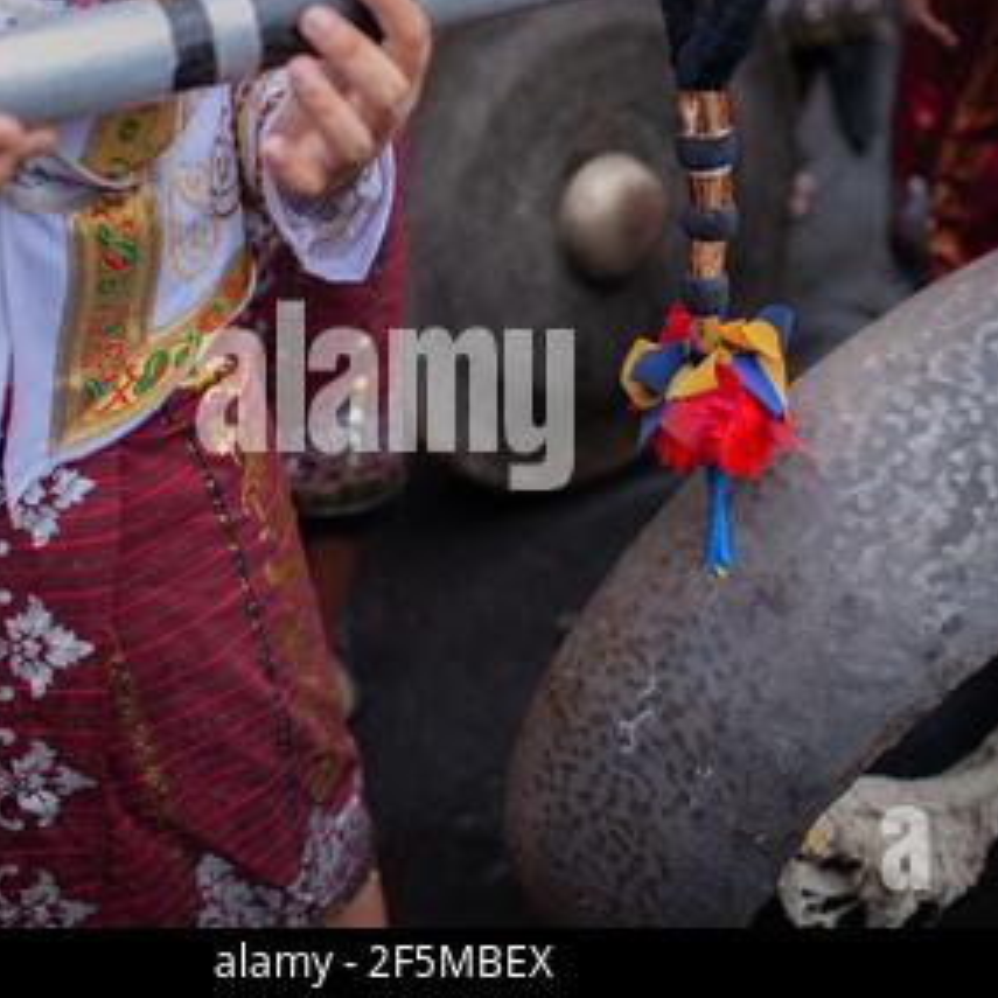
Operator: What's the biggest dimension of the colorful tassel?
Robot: 0.24 m
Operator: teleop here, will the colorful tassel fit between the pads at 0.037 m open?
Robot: No
